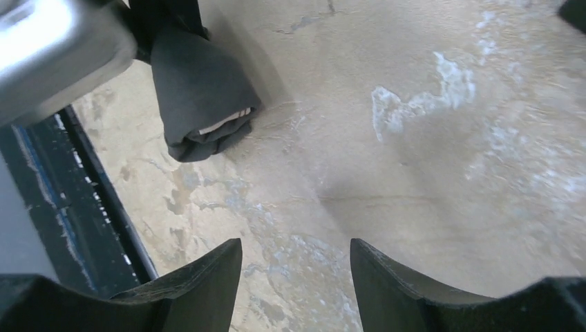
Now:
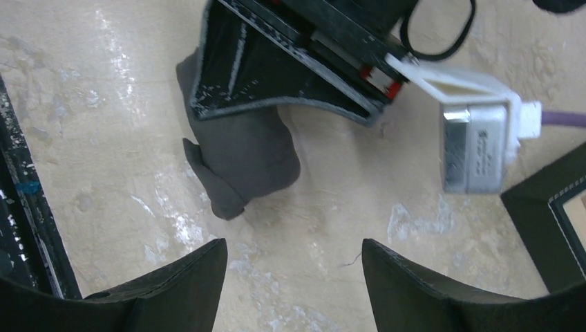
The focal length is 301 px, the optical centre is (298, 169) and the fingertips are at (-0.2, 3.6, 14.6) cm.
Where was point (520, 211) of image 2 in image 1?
out of view
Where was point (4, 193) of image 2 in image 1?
[89, 178]
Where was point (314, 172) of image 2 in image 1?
[272, 86]
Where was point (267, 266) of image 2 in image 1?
[256, 198]
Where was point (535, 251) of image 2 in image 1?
out of view
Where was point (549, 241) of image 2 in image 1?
out of view
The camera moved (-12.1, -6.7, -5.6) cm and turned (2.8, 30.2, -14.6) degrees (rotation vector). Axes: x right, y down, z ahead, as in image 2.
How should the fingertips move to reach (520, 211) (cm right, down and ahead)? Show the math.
Same point in image 1: out of view, so can't triangulate
Depth ≈ 23.9 cm
Right of the camera ≈ 17.9 cm
Down from the camera ≈ 3.4 cm
From the fingertips = (right, down, depth) − fingertips = (17.9, 3.4, 23.9) − (-0.2, 3.6, 14.6) = (18.1, -0.2, 9.3) cm
If I closed now, would that point be between the fingertips? no
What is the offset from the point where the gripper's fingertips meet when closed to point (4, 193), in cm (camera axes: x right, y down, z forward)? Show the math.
Same point in image 1: (89, 178)
Lens distortion: small
Corrected for the turn = (89, 178) rotated by (-2.8, -30.2, 14.6) degrees = (-333, 73)
Parallax in x = -333 − 4 = -337 px
Pixels from centre = -333 − 298 = -631 px
Depth = (focal length × move right − pixels from centre × move ahead) ÷ parallax = (301 × (-12.1) − (-631) × (-5.6)) ÷ (-337) = (-3642.1 − 3533.6) ÷ (-337) = -7175.7 ÷ (-337) = 21.3 cm
Right of the camera ≈ -21.1 cm
Down from the camera ≈ 1.7 cm
From the fingertips = (right, down, depth) − fingertips = (-21.1, 1.7, 21.3) − (-0.2, 3.6, 14.6) = (-20.9, -1.9, 6.7) cm
If I closed now, would that point be between the fingertips? no
